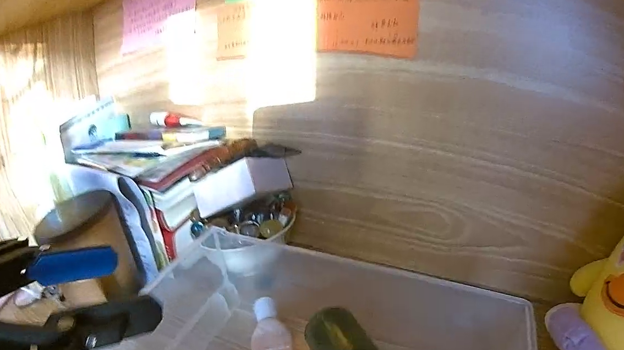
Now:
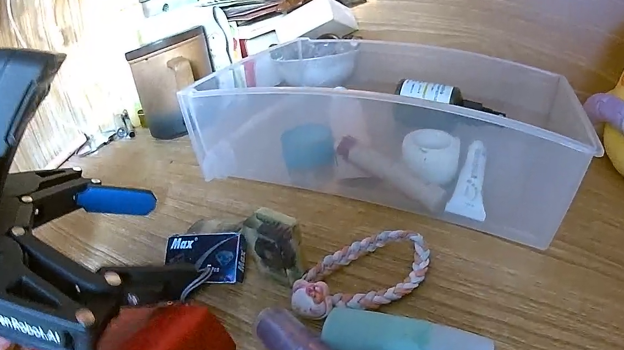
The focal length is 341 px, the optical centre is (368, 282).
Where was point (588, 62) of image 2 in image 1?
[569, 233]
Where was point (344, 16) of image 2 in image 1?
[274, 178]
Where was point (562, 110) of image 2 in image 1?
out of view
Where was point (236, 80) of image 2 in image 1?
hidden
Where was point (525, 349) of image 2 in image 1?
out of view
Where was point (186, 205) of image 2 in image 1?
out of view
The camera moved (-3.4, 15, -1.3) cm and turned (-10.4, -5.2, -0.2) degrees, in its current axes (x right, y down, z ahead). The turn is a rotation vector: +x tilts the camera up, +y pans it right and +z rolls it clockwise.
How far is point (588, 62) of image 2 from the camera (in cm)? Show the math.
Match in image 1: (569, 233)
Lens distortion: too large to triangulate
Estimated depth ≈ 25.6 cm
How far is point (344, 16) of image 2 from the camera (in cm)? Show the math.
Match in image 1: (274, 178)
Lens distortion: too large to triangulate
Estimated depth ≈ 30.0 cm
